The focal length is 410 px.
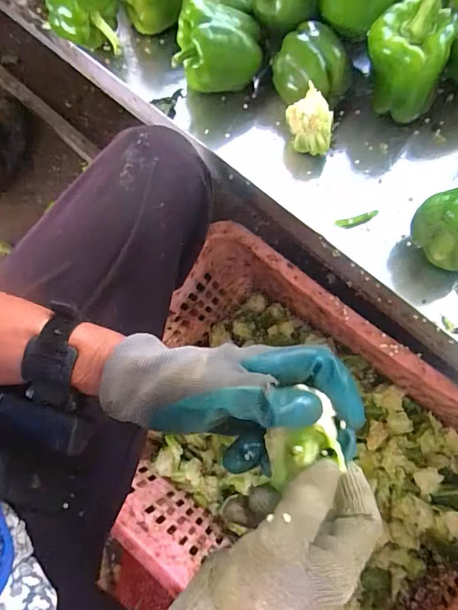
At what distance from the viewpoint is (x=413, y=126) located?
0.44m

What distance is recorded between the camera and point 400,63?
37.6 centimetres

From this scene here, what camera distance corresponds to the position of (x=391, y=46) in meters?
0.37

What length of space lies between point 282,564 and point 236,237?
331mm

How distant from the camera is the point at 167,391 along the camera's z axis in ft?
0.88

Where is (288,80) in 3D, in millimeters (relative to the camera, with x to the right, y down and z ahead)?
(61, -230, 426)

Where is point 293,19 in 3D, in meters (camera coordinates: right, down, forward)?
(0.066, -0.290, 0.422)

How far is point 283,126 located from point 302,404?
32.1 centimetres

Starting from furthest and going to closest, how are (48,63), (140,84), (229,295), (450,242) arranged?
(48,63) → (229,295) → (140,84) → (450,242)

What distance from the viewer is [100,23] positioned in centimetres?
46.2

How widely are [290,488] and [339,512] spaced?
0.04 meters

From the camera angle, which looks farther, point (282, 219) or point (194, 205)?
point (282, 219)

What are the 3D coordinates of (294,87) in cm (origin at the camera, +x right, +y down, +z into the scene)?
(6.7, -22.2, 42.5)

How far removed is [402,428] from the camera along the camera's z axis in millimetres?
580

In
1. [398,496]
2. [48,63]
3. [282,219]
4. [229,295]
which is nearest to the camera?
[282,219]

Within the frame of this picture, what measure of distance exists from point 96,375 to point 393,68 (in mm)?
378

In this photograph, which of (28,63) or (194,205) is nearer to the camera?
(194,205)

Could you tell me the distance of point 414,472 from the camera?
55.1cm

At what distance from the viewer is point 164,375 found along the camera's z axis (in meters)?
0.27

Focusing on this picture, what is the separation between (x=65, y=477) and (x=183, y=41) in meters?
0.45

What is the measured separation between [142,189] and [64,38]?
0.28m

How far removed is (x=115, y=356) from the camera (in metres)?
0.28

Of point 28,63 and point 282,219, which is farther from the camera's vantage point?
point 28,63
